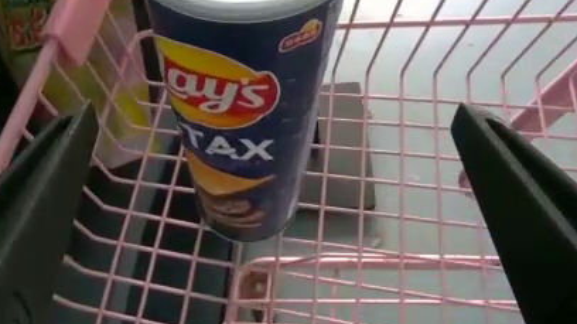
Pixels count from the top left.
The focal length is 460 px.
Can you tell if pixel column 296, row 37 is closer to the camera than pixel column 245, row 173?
Yes.
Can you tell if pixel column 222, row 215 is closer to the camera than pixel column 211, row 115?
No.
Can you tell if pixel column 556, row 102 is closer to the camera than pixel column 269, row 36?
No.
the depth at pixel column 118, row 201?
42.1 cm.
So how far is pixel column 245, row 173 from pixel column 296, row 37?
8.7 cm.
